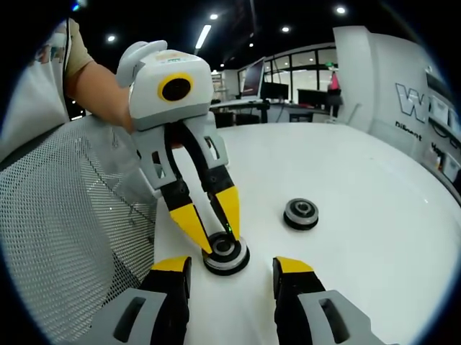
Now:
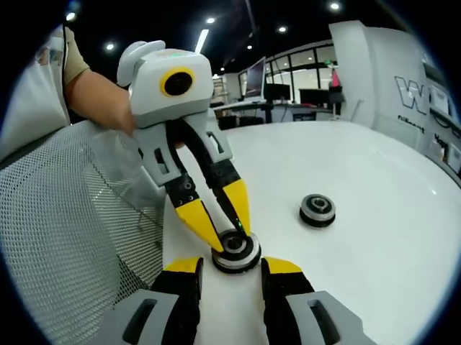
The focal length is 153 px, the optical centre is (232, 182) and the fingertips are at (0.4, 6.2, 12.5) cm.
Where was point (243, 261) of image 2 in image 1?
[231, 263]
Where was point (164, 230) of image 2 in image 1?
[156, 227]
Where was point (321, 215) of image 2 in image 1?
[304, 219]
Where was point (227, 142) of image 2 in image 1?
[224, 148]
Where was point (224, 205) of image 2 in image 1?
[216, 209]
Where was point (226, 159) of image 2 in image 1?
[221, 166]
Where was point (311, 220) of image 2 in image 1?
[294, 223]
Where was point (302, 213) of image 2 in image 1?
[285, 216]
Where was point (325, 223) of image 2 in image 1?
[308, 227]
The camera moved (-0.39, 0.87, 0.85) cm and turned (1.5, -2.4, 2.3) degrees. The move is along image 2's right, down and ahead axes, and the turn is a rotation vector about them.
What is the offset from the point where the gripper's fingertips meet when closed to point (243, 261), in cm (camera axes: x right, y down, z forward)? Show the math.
Same point in image 1: (231, 263)
Lens distortion: small
Corrected for the turn = (231, 263) rotated by (-1.5, 2.4, -2.3) degrees = (241, 268)
Parallax in y = 268 − 261 = 7 px, too small to triangulate
Depth ≈ 10.6 cm
Right of the camera ≈ 0.9 cm
Down from the camera ≈ 6.1 cm
From the fingertips = (right, down, depth) − fingertips = (0.9, 6.1, 10.6) − (0.4, 6.2, 12.5) = (0.5, -0.1, -1.9) cm
Is that point where the fingertips would close? yes
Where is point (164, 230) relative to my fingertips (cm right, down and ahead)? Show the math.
Same point in image 1: (156, 227)
Lens distortion: too large to triangulate
Depth ≈ 16.5 cm
Right of the camera ≈ -8.2 cm
Down from the camera ≈ 5.8 cm
From the fingertips = (right, down, depth) − fingertips = (-8.2, 5.8, 16.5) − (0.4, 6.2, 12.5) = (-8.6, -0.4, 4.0) cm
Is that point where the fingertips would close? no
